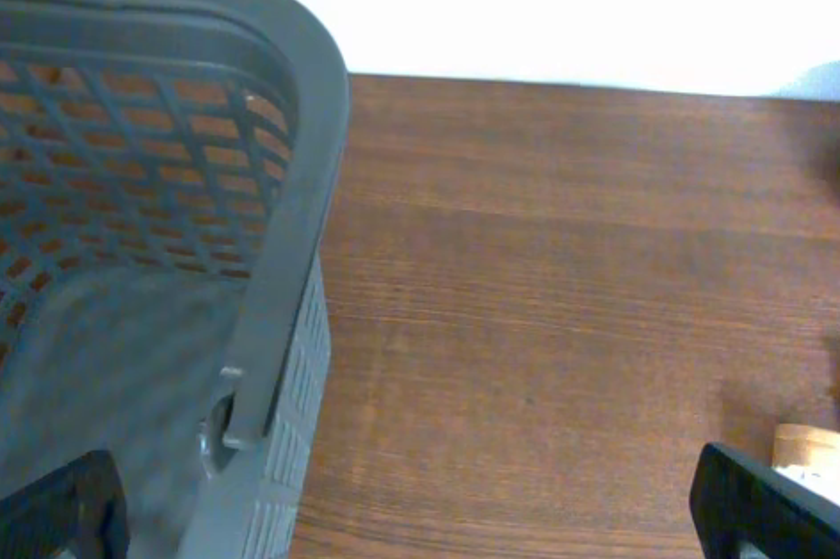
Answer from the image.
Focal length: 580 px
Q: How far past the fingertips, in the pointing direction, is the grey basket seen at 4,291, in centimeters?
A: 29.6 centimeters.
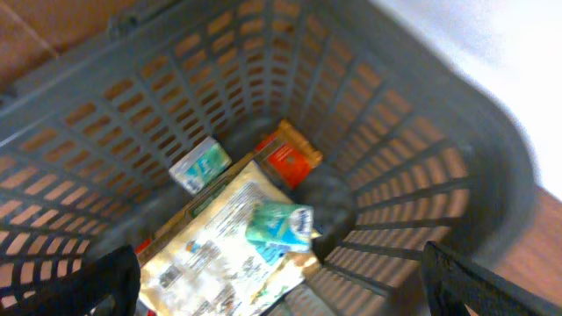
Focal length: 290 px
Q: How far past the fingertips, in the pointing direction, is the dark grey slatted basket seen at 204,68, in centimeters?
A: 23.9 centimeters.
